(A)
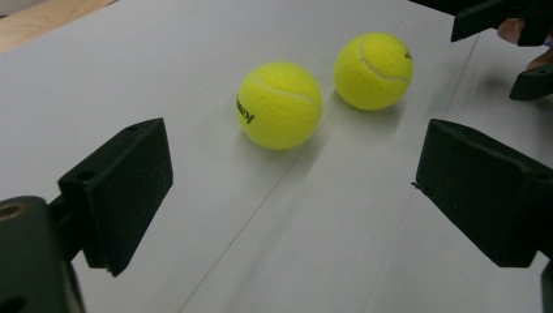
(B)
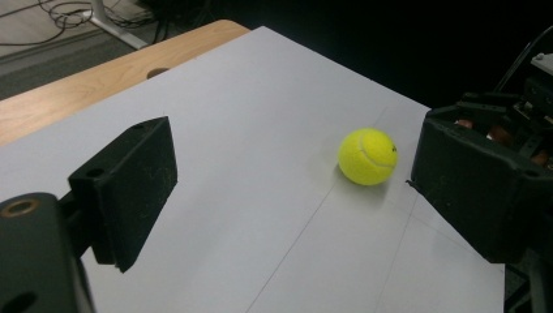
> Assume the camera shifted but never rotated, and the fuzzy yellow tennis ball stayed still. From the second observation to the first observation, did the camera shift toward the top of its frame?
no
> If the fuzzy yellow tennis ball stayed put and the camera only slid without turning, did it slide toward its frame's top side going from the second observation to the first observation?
no
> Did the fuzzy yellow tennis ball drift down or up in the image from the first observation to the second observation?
down
